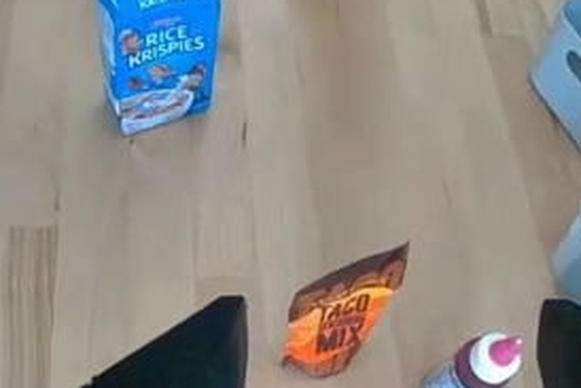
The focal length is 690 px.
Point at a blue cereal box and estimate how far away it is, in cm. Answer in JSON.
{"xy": [157, 3], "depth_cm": 43.9}
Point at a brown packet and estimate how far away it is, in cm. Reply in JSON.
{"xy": [336, 308], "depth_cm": 41.2}
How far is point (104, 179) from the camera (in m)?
0.512
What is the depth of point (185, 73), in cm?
50.5
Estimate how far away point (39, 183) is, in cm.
49.9
